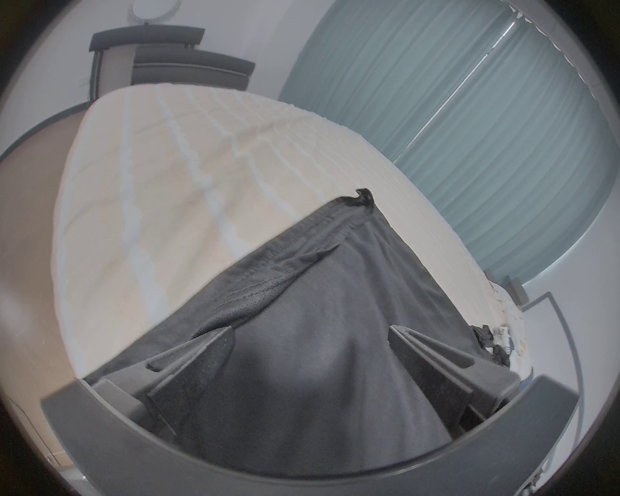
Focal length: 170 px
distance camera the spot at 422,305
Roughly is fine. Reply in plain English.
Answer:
Approximately 8 inches.
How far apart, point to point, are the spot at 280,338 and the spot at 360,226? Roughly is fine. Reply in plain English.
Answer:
roughly 7 inches
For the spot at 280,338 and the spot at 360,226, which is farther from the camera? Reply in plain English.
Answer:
That would be the spot at 360,226.
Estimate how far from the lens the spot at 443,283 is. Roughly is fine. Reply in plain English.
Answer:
About 12 inches.
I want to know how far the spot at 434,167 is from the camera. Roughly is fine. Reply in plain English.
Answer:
About 44 inches from the camera.
